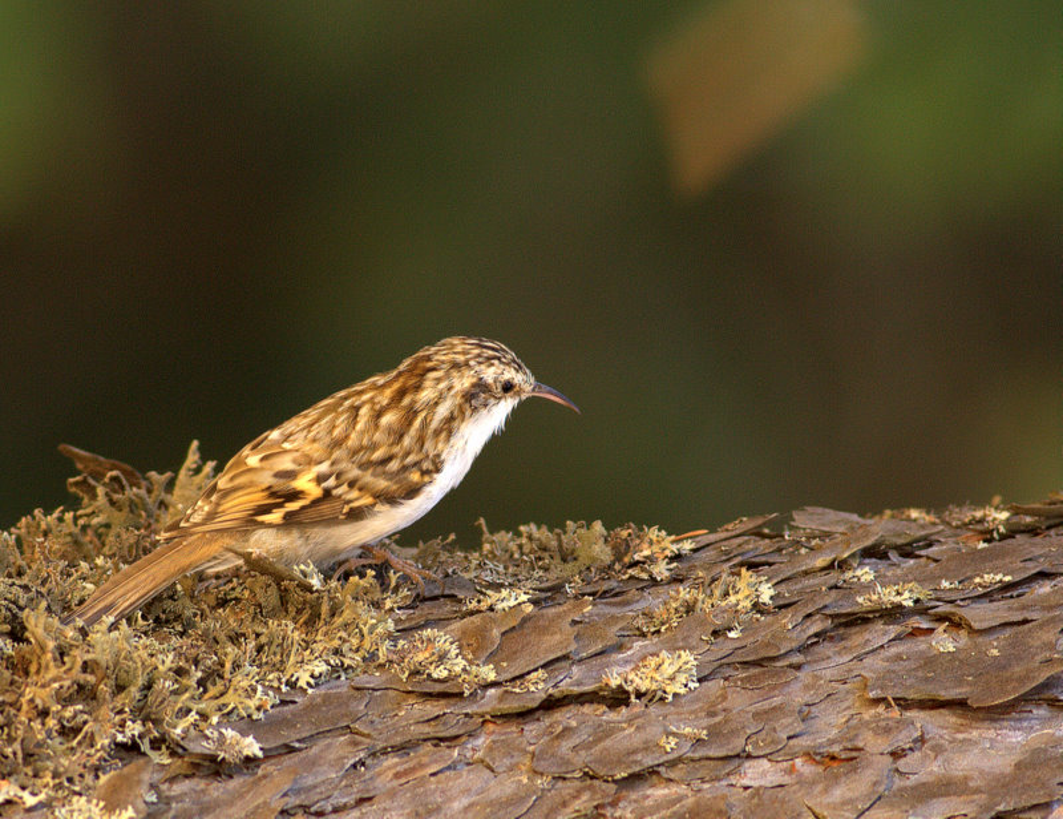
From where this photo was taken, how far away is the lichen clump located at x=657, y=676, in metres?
Around 0.349 metres
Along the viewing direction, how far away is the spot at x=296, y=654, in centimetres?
Around 35.1 centimetres
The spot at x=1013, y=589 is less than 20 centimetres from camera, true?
No
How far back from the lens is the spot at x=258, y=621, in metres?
Around 0.359 metres
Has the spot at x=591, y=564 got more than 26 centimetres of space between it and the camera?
Yes
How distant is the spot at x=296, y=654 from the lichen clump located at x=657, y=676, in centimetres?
Around 7.6 centimetres
